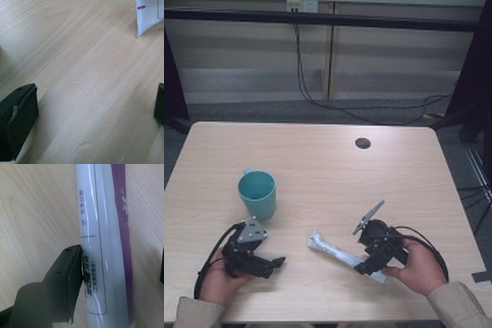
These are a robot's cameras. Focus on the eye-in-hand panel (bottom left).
**Question:** Depth to the white tube seen at (x=106, y=232), please.
**Answer:** ~9.6 centimeters

**Question:** Tell me the distance from the viewpoint to the point at (x=137, y=186).
**Answer:** ~11.8 centimeters

**Question:** How far does the point at (x=93, y=211) lie from the point of view of this shot?
**Answer:** ~9.6 centimeters

**Question:** State how much farther from the camera the point at (x=24, y=185) is than the point at (x=111, y=319).
**Answer:** ~4.4 centimeters

**Question:** camera to the point at (x=126, y=319) distance pls
**Answer:** ~9.2 centimeters

**Question:** Relative to the camera, is the point at (x=104, y=175) farther off than the point at (x=132, y=245)? Write 1 for yes and 0 for no.
**Answer:** 0

